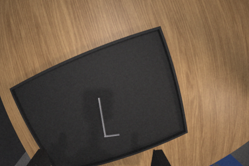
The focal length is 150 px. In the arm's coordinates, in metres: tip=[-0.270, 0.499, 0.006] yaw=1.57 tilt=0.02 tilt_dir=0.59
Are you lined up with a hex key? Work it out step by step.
Hex key: pixel (103, 120)
Going straight down, the gripper lands at: (102, 120)
Error right in the image: about 0.002 m
Error up in the image: about -0.001 m
Image right, in the arm's axes = (cos(yaw), sin(yaw)) = (cos(1.57), sin(1.57)) = (0.001, 1.000)
Image up, in the arm's axes = (-sin(yaw), cos(yaw)) = (-1.000, 0.001)
Move = error right * image right + error up * image up = 0.002 * (0.001, 1.000) + (-0.001) * (-1.000, 0.001) = (0.001, 0.002) m
New position = tip + move = (-0.270, 0.499) + (0.001, 0.002) = (-0.269, 0.501) m
Distance to move = sqrt(0.001^2 + 0.002^2) = 0.002 m
Lined up (within 0.02 m)? 0.002 < 0.02, so yes
